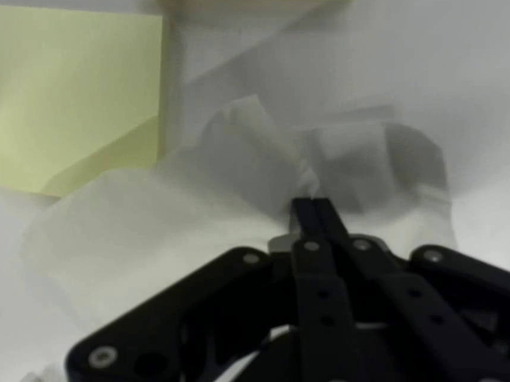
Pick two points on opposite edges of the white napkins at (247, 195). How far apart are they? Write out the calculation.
True size ≈ 18.2 cm
Edge pixels: (21, 248), (441, 151)
Apparent size = √((441 - 21)² + (248 - 151)²) = 431 px
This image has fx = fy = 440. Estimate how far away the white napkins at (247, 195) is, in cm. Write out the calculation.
Depth = focal length · true size / apparent size = 440 · 18.2 / 431 = 18.6 cm
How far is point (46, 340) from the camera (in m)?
0.22
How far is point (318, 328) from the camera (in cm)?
8.6
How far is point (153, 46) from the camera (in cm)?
16.5
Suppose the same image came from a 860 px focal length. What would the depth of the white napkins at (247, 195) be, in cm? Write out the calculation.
Depth = focal length · true size / apparent size = 860 · 18.2 / 431 = 36.3 cm
